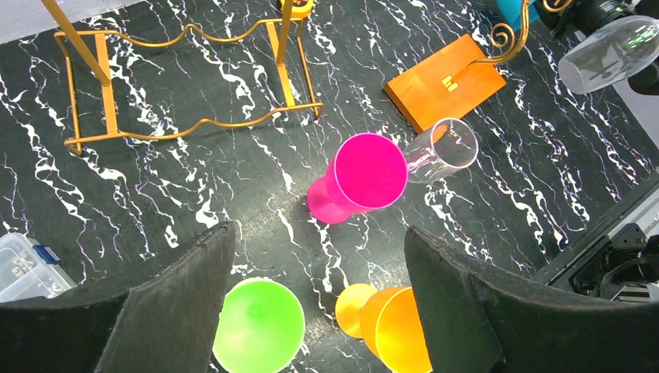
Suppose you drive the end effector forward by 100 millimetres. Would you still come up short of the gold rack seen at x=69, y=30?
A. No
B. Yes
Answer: B
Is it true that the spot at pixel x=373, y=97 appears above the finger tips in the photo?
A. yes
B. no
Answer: A
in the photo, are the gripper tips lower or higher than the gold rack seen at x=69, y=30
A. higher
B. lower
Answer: B
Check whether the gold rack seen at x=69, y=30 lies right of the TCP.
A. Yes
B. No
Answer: B
